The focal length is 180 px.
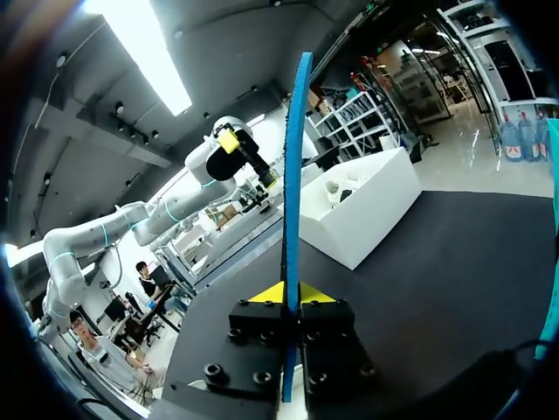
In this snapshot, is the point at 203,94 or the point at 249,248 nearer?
the point at 249,248

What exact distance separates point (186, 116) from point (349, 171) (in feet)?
13.953

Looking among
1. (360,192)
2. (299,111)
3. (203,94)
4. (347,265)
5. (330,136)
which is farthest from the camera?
(330,136)

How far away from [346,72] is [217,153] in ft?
10.951

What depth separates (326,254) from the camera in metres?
0.481

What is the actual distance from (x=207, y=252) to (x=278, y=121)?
12.497 feet

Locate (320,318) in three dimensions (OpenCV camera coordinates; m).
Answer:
(0.013, 0.046, 0.073)

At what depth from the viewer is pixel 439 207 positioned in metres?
0.325

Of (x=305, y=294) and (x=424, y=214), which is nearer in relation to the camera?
(x=305, y=294)

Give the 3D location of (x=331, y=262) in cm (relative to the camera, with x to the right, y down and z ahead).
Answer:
(9.7, 11.7, 44.5)

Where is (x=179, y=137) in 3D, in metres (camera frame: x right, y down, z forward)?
(-2.943, -2.012, 3.798)

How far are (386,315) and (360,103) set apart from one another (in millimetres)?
3500

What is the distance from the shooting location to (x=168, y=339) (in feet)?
7.012

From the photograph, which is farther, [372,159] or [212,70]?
[212,70]

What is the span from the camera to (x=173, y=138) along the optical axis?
361.5 centimetres

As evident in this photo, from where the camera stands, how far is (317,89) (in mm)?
3758

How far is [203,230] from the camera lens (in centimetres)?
420.3

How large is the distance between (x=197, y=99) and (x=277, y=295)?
14.136ft

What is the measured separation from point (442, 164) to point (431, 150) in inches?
31.58

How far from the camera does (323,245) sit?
439mm

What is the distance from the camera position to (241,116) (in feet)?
13.786

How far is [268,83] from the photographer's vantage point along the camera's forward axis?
4157mm

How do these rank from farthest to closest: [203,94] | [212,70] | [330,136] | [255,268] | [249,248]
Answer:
[330,136] → [203,94] → [212,70] → [249,248] → [255,268]
